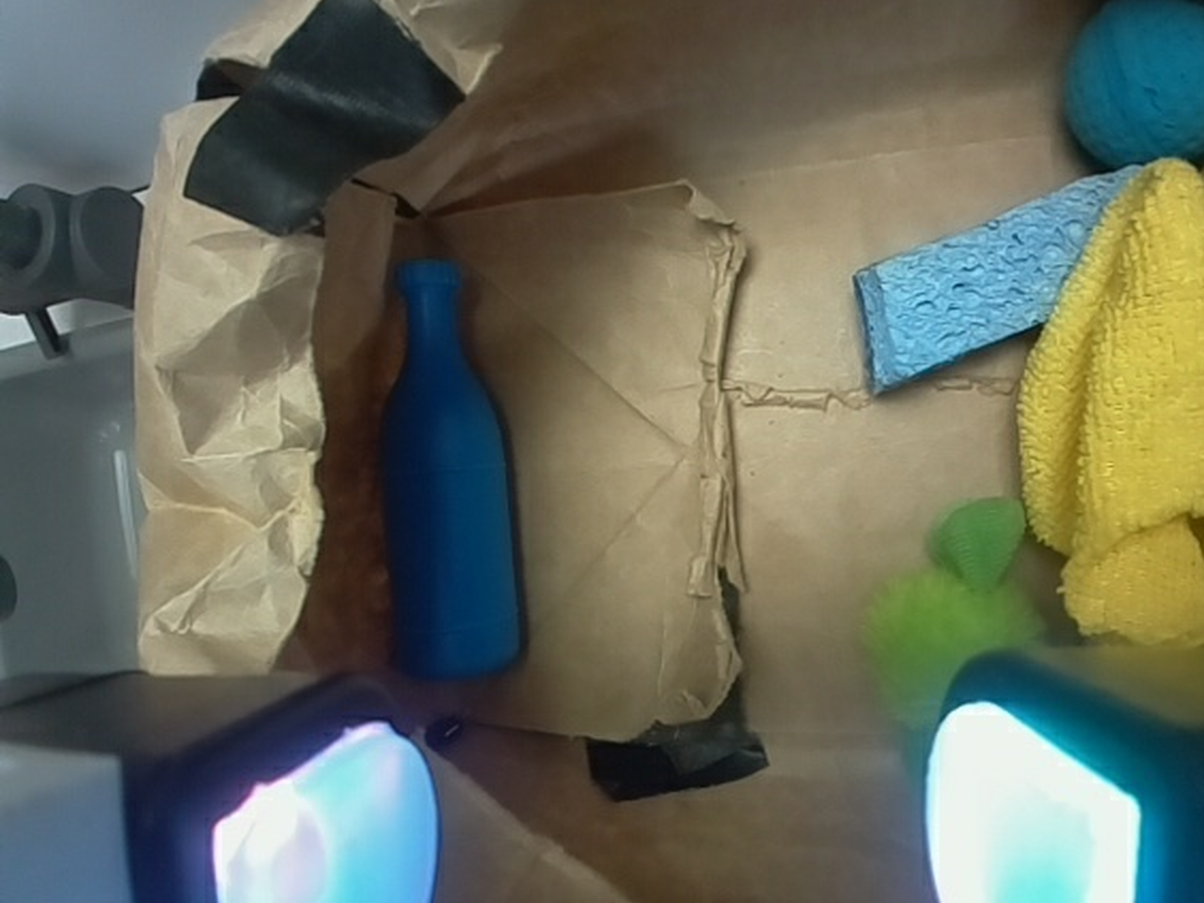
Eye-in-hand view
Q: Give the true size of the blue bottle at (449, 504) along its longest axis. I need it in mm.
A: 110 mm
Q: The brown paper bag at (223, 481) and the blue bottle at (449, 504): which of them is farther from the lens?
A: the blue bottle
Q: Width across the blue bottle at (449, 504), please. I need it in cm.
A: 3.3 cm
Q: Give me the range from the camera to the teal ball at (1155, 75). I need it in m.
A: 0.137 m
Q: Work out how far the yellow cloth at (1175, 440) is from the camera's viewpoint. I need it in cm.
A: 12.3 cm
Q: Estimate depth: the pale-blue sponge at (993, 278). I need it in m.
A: 0.152 m
